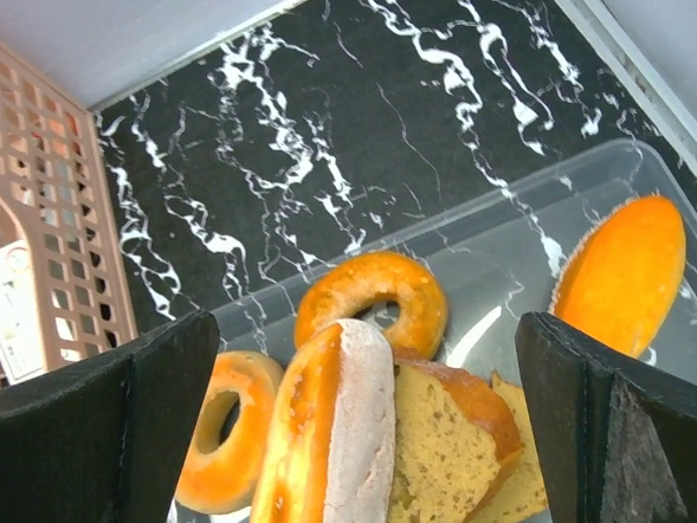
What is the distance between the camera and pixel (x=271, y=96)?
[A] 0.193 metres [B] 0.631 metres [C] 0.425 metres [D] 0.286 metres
C
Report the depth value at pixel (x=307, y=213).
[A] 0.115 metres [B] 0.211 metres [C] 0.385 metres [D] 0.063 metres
C
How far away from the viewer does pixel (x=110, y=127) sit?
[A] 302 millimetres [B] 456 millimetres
B
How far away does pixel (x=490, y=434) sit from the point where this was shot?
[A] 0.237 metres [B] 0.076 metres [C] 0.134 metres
A
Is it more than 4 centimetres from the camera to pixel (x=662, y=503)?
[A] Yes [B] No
A
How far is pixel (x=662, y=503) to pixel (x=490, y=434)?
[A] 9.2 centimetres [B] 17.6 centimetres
B
